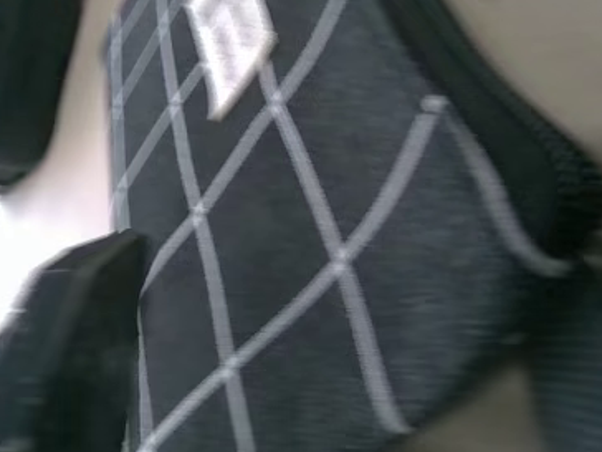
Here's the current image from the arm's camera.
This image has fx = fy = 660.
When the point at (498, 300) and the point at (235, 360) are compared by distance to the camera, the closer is the point at (498, 300).
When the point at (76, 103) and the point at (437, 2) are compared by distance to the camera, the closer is the point at (437, 2).
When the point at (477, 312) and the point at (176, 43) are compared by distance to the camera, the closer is the point at (477, 312).
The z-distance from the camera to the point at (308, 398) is ten centimetres.
